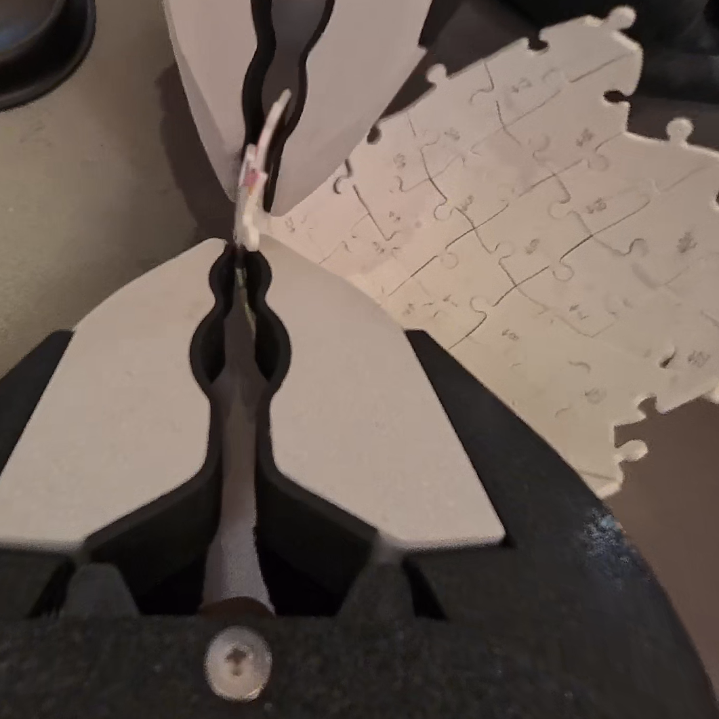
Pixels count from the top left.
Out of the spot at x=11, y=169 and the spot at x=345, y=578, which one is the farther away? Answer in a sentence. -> The spot at x=11, y=169 is farther.
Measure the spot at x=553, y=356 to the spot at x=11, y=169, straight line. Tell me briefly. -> About 17.4 cm.
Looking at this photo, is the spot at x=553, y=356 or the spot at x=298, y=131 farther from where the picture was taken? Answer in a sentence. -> The farther one is the spot at x=553, y=356.
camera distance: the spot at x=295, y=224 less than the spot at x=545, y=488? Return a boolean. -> false
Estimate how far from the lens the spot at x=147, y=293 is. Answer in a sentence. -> Its depth is about 9.7 cm.
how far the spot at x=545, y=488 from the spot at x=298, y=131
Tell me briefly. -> Close to 9.5 cm.
